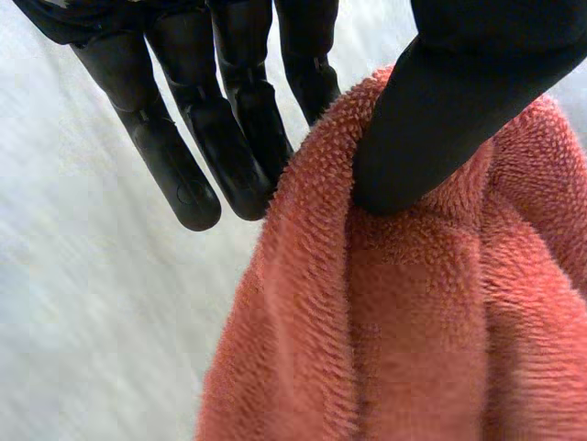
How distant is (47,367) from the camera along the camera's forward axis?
1.589 feet

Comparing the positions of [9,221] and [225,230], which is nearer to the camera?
[9,221]

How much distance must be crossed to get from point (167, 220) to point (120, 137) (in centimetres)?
15.4

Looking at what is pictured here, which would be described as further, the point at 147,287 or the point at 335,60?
the point at 335,60

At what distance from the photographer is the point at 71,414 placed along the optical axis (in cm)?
48.6

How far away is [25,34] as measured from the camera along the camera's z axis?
1.809ft

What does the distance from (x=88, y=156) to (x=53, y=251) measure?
0.502 ft

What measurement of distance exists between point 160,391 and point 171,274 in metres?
0.177

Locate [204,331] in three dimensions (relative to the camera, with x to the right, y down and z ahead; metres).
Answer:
(-0.147, 0.175, 0.584)

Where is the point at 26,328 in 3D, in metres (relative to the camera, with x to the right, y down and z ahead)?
(-0.363, 0.142, 0.482)

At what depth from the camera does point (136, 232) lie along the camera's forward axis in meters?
0.568

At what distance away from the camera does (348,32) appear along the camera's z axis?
2.838 ft

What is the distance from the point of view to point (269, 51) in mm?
750

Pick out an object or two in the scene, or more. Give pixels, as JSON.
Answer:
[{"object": "towel", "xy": [413, 304]}]

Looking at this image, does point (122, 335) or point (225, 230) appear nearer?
point (122, 335)

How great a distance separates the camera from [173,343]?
560mm

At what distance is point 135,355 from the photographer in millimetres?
534

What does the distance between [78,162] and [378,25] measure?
77.7 centimetres
